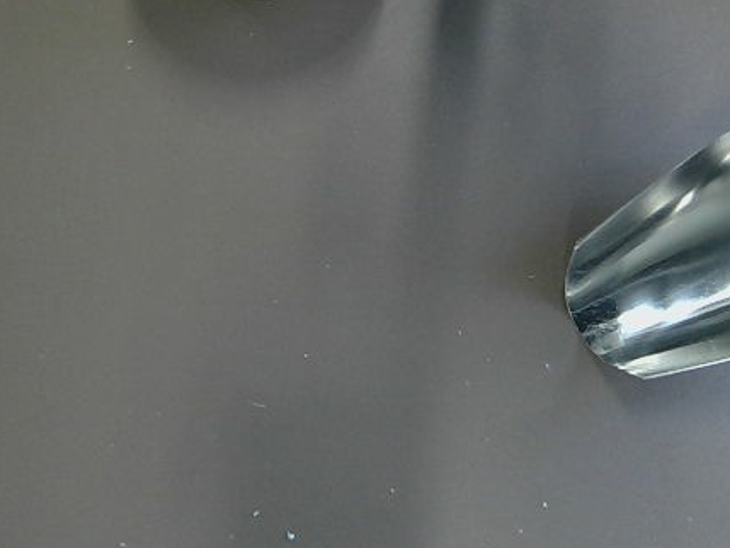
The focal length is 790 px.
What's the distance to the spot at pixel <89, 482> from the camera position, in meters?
I'd say 0.383 m.
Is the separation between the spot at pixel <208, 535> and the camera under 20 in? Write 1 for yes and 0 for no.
1
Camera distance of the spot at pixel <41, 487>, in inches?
Looks like 15.2 in.
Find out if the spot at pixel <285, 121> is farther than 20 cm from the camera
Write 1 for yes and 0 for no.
1
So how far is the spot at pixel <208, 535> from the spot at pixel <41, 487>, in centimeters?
Around 8.4 cm.
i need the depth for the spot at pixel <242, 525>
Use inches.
The camera is 14.7 in from the spot at pixel <242, 525>.
